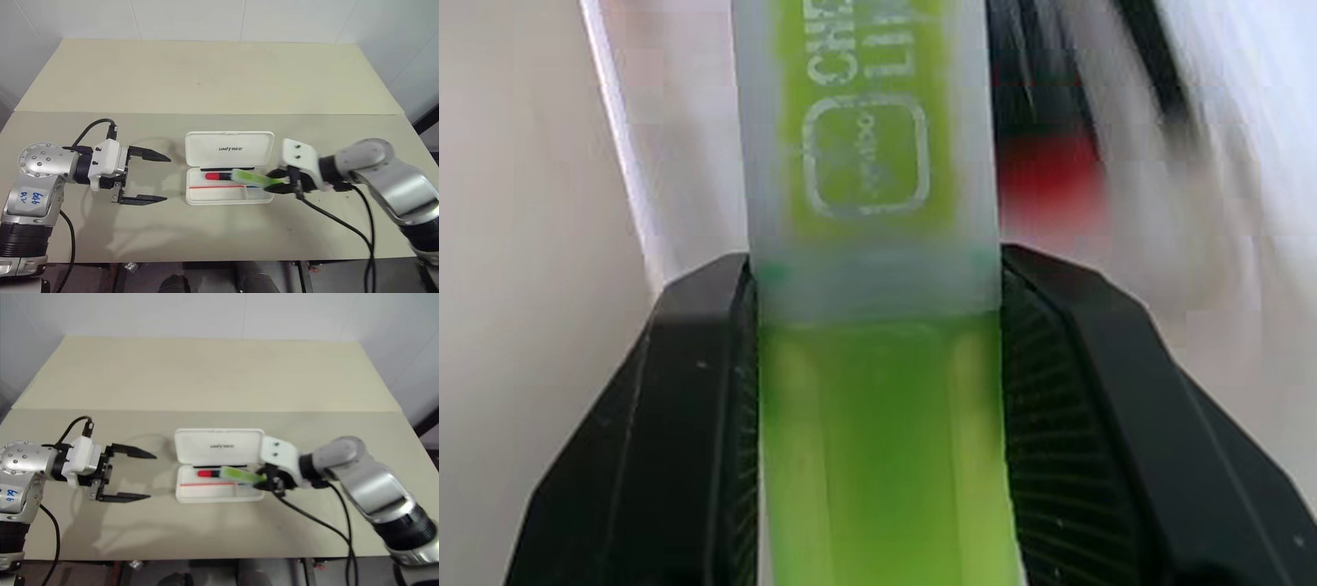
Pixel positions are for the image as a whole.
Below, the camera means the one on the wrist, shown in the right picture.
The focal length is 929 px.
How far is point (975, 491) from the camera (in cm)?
8.6
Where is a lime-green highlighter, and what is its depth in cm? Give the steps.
Location: (854, 223)
Edge pixels: (745, 148), (993, 132)
Apparent size = √((993 − 745)² + (148 − 132)²) = 249 px
Actual size ≈ 2.3 cm
Distance from the camera = focal length × actual size ÷ apparent size = 929 × 2.3 ÷ 249 = 8.6 cm
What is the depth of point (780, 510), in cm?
8.8
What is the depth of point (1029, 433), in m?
0.08
